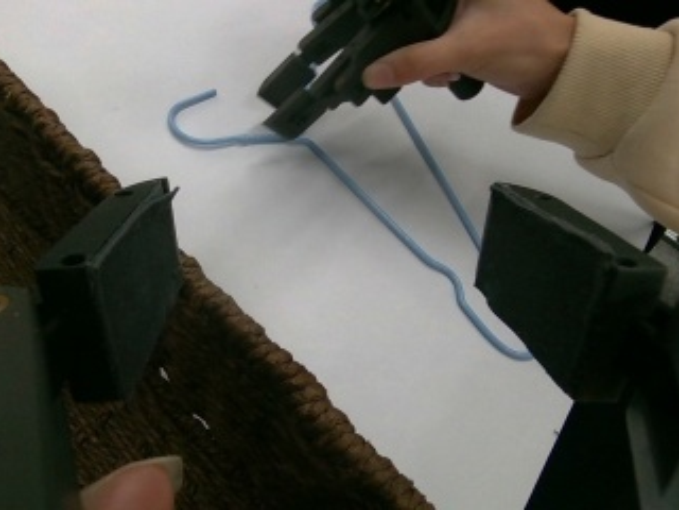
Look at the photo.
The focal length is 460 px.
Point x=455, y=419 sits 261 mm from the camera.
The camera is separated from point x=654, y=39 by 274 mm.
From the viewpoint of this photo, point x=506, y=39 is 264 mm away.
